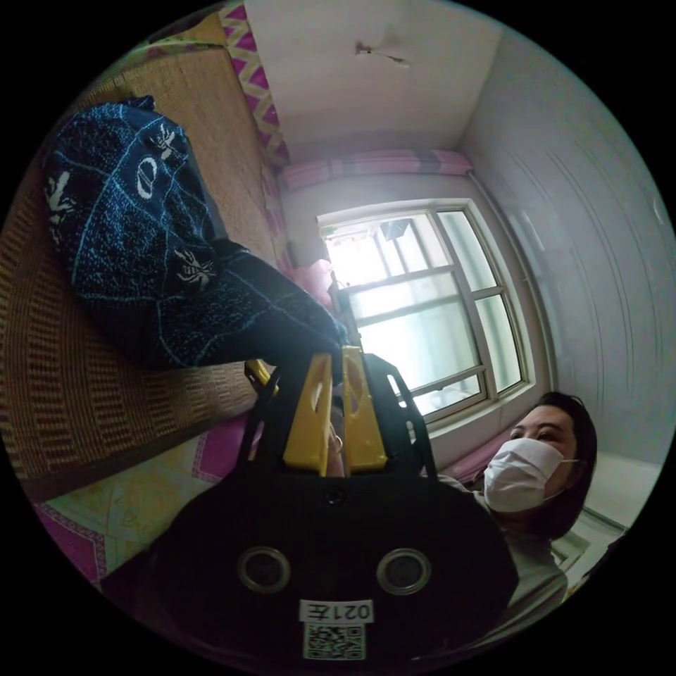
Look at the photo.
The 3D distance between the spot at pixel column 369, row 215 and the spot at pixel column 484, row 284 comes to 156 centimetres.
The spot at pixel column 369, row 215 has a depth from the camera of 191 centimetres.
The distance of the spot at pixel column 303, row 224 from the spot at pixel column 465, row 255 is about 189 centimetres.
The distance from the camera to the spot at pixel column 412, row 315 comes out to 197 centimetres.
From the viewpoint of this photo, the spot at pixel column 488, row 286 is 198 centimetres away.
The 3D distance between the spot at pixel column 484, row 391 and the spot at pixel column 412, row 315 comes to 123 centimetres.
